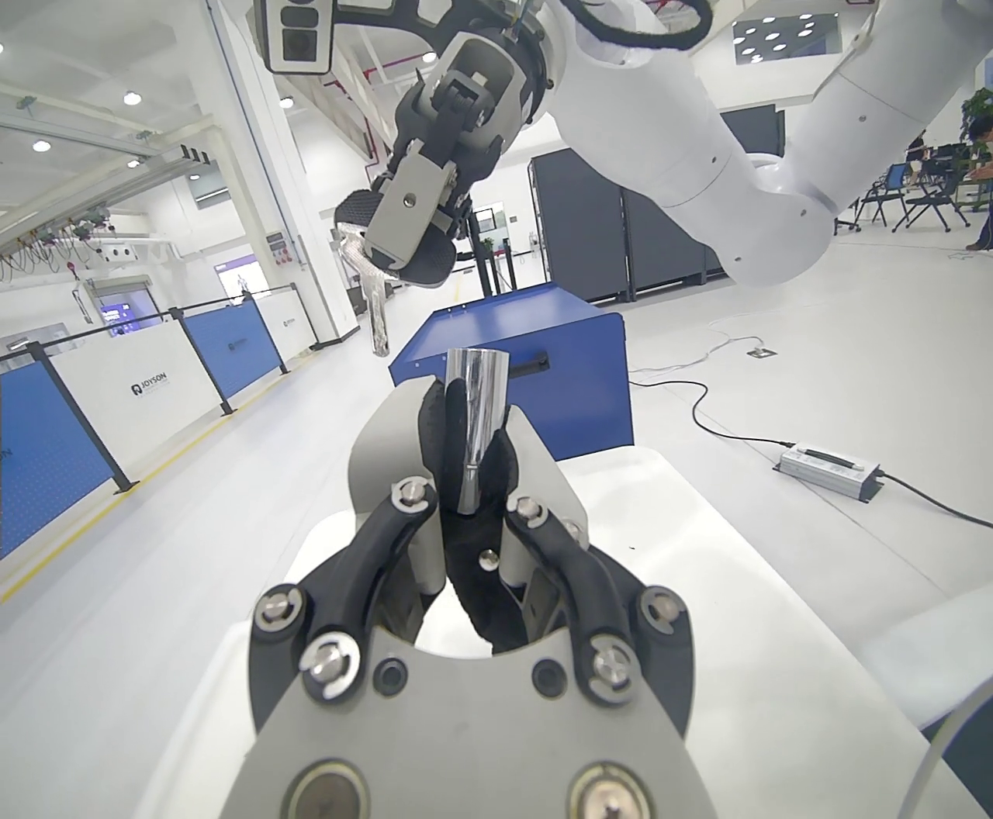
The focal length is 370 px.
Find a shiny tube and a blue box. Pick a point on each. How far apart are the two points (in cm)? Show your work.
Shiny tube: at (474, 374), depth ≈ 11.6 cm
Blue box: at (567, 350), depth ≈ 62.5 cm
Gap across the image ≈ 18.4 cm
Depth gap = 62.5 - 11.6 = 50.9 cm
Straight-line distance = sqrt(gap across the image^2 + depth gap^2) = sqrt(18.4^2 + 50.9^2) = 54.1 cm
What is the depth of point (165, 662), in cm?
116.3
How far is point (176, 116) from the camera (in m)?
4.61
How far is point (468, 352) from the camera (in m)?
0.12
